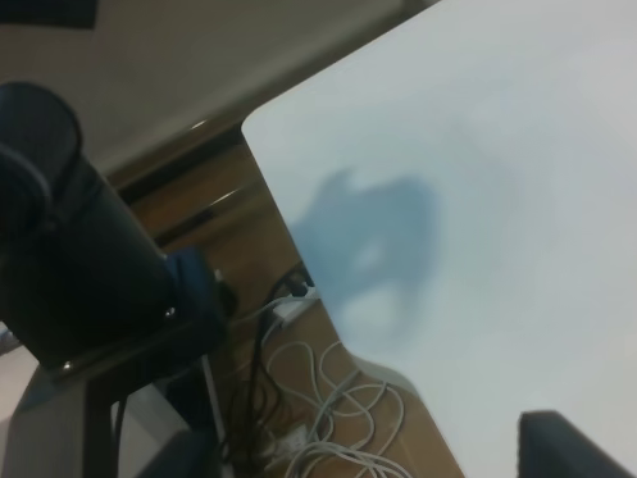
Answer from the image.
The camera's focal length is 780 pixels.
Can you tell me which is farther away, the point at (x=478, y=197) or the point at (x=563, y=440)?
The point at (x=478, y=197)

Compute the depth of the point at (x=408, y=185) in camera coordinates. Answer in cm.
51.9 cm

So how far away from us is the point at (x=468, y=181) in this picture? Answer in cm.
49.4 cm

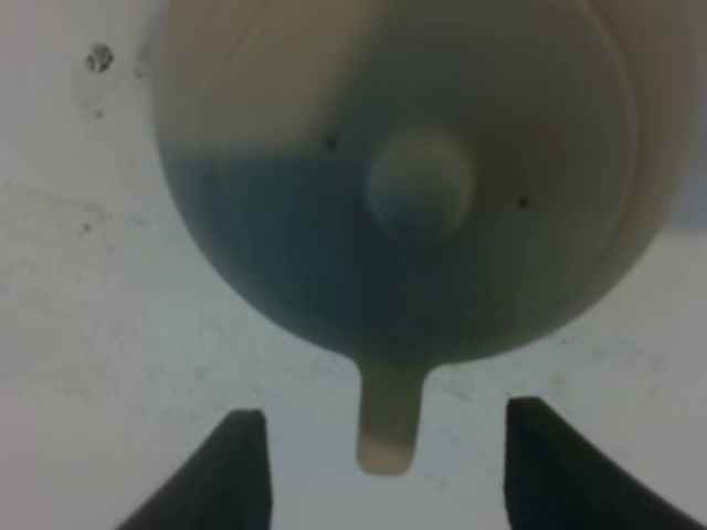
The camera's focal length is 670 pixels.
Can you tell me which is farther away, the point at (x=525, y=470) or the point at (x=458, y=371)?
The point at (x=458, y=371)

Compute the depth of the point at (x=658, y=334) in camera coordinates. Answer in cm.
17.5 cm

So how far away from us is the point at (x=218, y=454) in this picture? Answer in cm.
9.9 cm

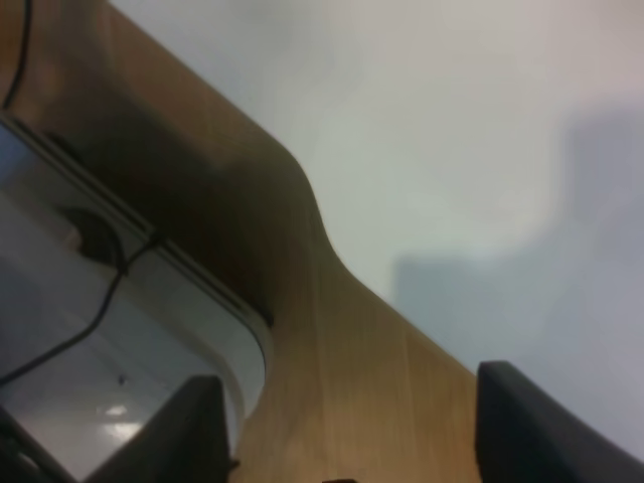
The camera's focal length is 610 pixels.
Compute the depth of the point at (x=601, y=223) in camera coordinates. Answer in cm.
29.1 cm

So how far away from us is the point at (x=282, y=179) in this picture? Answer in cm.
29.1 cm

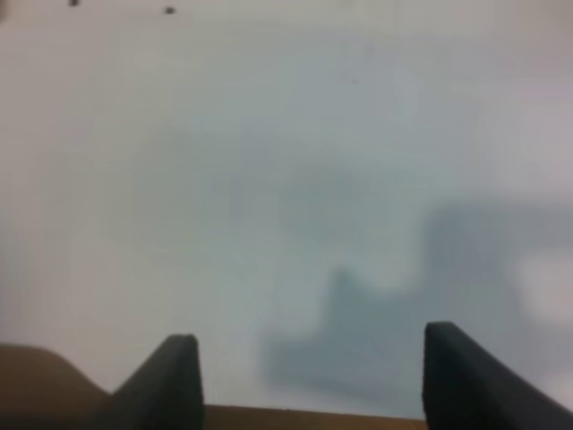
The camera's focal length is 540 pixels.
Compute the depth of the point at (x=181, y=120) in camera coordinates. Answer in cm.
33.7 cm

So how far away from us is the point at (x=229, y=106) in this picture? Answer in cm.
34.0 cm

